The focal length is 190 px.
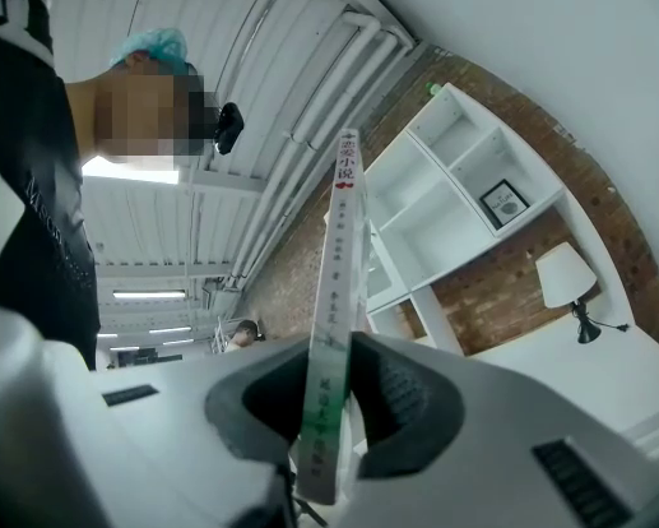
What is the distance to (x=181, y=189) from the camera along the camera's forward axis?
1.390 metres

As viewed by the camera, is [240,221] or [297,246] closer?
[297,246]

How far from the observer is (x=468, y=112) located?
0.597 meters

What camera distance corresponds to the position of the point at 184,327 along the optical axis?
3777 millimetres

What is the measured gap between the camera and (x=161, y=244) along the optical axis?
2.190m

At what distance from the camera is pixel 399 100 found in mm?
1022

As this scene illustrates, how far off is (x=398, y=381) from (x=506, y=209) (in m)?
0.921

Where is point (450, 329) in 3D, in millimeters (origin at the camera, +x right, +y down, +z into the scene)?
(594, 340, 853)

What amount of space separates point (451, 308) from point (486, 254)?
1.091 feet

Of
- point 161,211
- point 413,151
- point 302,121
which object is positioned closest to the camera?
point 413,151

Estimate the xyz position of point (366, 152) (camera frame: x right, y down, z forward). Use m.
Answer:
(0.283, -0.847, 1.299)

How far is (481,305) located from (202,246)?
3.207 m

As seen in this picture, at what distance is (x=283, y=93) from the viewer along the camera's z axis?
116.8cm

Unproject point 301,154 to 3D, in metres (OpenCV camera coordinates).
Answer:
(-0.239, -0.901, 1.434)

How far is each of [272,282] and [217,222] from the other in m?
1.093

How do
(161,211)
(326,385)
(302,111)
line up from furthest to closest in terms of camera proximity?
(161,211), (302,111), (326,385)

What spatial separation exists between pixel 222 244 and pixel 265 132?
6.053 ft

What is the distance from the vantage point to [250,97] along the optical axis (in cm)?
111.3

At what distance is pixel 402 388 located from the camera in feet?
0.245

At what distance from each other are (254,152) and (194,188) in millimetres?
668

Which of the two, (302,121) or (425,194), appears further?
(302,121)

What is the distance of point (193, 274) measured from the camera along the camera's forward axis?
9.196 ft

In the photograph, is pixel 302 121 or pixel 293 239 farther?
pixel 293 239
